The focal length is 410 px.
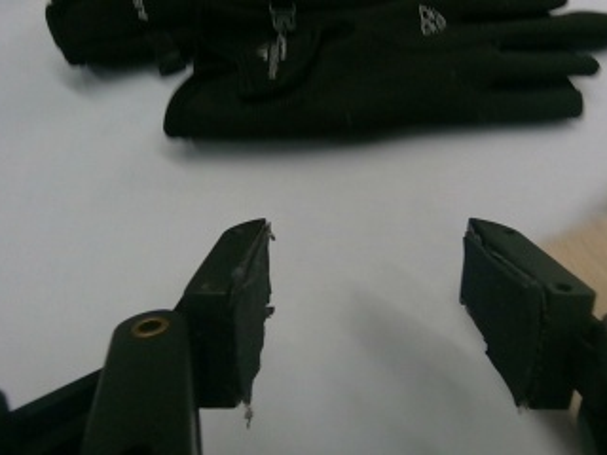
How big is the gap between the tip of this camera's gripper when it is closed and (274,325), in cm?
4.8

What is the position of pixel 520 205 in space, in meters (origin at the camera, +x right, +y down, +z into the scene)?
(0.086, -0.009, 0.157)

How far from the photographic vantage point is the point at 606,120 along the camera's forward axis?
0.177 metres

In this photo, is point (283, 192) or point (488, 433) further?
point (283, 192)

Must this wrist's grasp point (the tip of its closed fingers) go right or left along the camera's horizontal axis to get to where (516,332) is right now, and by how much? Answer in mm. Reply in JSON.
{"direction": "right", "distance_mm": 23}

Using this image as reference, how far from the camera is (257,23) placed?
0.204 m

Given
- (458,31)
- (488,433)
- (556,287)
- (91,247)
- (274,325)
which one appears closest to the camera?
(556,287)

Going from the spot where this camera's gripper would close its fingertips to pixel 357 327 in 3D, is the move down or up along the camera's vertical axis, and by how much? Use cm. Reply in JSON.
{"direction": "down", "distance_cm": 2.7}

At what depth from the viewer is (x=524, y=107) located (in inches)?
6.81

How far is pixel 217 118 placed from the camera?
17.9 cm

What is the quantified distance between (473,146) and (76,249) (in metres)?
0.167

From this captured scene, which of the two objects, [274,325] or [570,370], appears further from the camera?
[274,325]

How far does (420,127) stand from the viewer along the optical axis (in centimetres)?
18.2

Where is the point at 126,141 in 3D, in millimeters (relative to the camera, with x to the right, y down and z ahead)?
(-81, -39, 194)

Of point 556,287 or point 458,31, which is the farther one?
point 458,31

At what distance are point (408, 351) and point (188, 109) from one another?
0.442 feet

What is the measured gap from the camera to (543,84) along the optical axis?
0.579ft

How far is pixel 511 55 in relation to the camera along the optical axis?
17.8 centimetres

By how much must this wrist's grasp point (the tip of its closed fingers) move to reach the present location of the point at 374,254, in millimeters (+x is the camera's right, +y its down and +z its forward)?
(10, 4, 40)

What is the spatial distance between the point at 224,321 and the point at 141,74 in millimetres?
189

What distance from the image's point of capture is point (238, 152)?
18.4cm

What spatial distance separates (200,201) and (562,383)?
14.0cm

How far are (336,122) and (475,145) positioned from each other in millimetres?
61

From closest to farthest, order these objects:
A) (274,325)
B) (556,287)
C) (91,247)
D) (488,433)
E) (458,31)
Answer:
1. (556,287)
2. (488,433)
3. (274,325)
4. (91,247)
5. (458,31)

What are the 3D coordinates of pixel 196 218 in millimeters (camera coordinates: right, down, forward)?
(-42, -3, 167)

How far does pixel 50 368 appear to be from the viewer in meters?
0.142

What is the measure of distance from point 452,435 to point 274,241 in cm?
8.8
